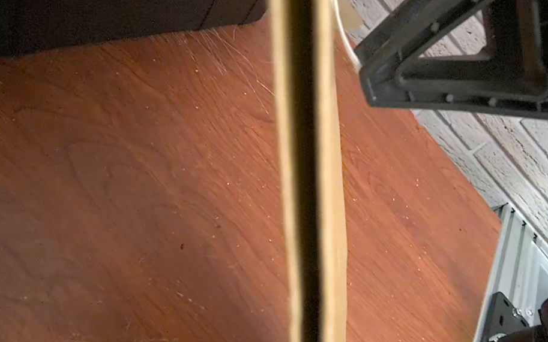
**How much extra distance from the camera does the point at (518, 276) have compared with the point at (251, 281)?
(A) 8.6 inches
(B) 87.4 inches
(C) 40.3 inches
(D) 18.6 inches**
(A) 8.6 inches

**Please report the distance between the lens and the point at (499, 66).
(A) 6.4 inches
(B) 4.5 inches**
(A) 6.4 inches

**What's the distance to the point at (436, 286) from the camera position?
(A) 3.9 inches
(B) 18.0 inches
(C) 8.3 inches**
(B) 18.0 inches

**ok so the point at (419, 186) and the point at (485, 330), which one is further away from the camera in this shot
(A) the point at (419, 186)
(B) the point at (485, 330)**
(A) the point at (419, 186)

